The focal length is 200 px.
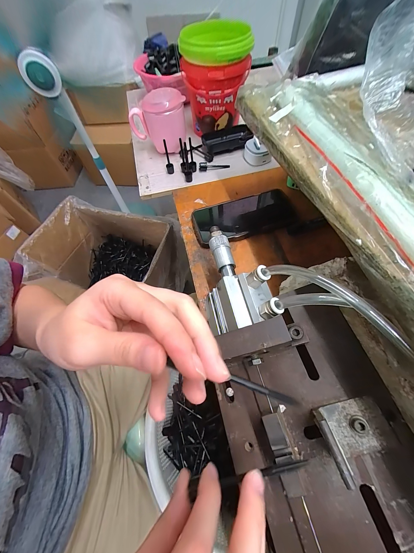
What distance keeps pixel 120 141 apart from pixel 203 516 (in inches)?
69.10

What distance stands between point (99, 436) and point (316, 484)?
12.37 inches

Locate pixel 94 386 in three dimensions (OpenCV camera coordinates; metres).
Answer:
(-0.189, 0.184, 0.338)

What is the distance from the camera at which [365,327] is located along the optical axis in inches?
7.95

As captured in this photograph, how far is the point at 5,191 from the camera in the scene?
1.15 metres

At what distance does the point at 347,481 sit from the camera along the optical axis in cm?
12.3

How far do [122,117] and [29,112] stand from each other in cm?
52.6

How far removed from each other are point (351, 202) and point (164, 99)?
38.6 centimetres

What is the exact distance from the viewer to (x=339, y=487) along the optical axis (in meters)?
0.16

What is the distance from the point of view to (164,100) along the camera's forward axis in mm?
363

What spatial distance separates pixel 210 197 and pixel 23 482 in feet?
1.36

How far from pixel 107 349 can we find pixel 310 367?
0.593ft

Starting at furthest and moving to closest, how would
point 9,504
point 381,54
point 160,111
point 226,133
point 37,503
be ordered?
point 226,133 → point 160,111 → point 37,503 → point 381,54 → point 9,504

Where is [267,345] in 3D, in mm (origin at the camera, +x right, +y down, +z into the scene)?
(45, 51, 149)

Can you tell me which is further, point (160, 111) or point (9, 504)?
point (160, 111)

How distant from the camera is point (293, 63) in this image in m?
0.36

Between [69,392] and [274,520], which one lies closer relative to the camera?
[274,520]

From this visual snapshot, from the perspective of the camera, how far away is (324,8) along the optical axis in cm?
27.3

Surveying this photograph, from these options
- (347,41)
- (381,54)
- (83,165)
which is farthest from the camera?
(83,165)

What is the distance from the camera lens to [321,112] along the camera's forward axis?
0.663 ft

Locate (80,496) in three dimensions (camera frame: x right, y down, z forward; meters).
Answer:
(-0.163, 0.285, 0.261)

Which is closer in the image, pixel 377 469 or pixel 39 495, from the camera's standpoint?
pixel 377 469

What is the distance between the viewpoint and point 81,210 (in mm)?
817
